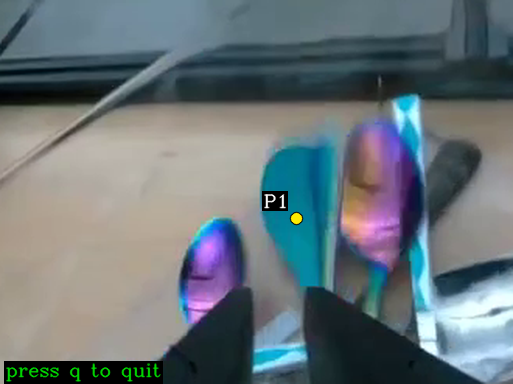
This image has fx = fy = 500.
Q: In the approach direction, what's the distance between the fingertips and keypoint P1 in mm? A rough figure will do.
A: 69 mm.
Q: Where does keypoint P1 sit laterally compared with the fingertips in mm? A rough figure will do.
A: 13 mm to the right.
